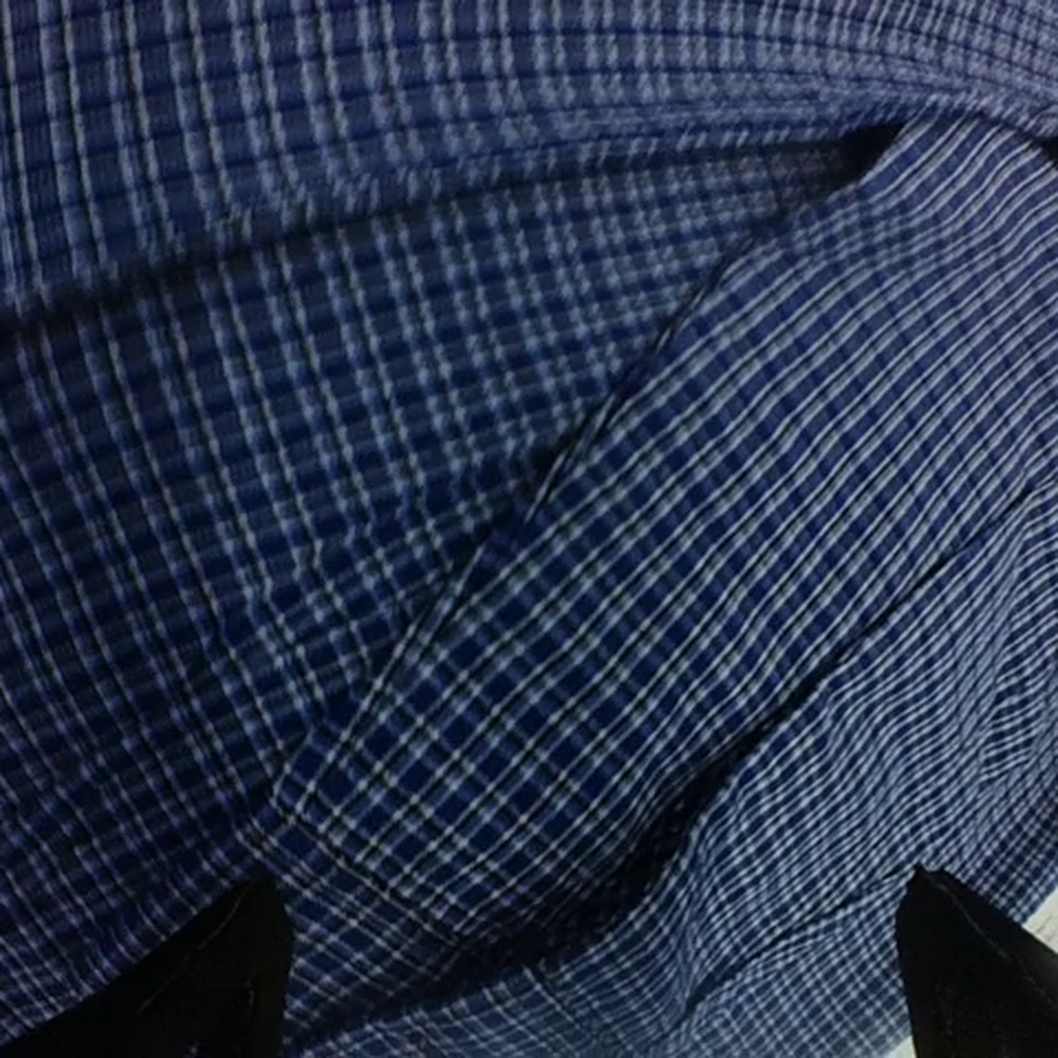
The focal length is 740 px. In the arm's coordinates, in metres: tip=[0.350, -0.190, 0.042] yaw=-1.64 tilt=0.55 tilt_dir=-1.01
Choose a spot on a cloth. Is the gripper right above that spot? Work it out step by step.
Cloth: at (576, 486)
Spot straight below the gripper: (522, 846)
Error right in the picture ≈ 0.011 m
Error up in the picture ≈ 0.059 m
Picture right, in the arm's axes = (cos(yaw), sin(yaw)) = (cos(-1.64), sin(-1.64)) = (-0.069, -0.998)
Picture up, in the arm's axes = (-sin(yaw), cos(yaw)) = (0.998, -0.069)
Move = error right * picture right + error up * picture up = 0.011 * (-0.069, -0.998) + 0.059 * (0.998, -0.069) = (0.058, -0.015) m
Goal = tip + move = (0.350, -0.190) + (0.058, -0.015) = (0.408, -0.205) m
Distance to move = sqrt(0.058^2 + (-0.015)^2) = 0.060 m
Lined up (within 0.02 m)? 0.060 >= 0.02, so no
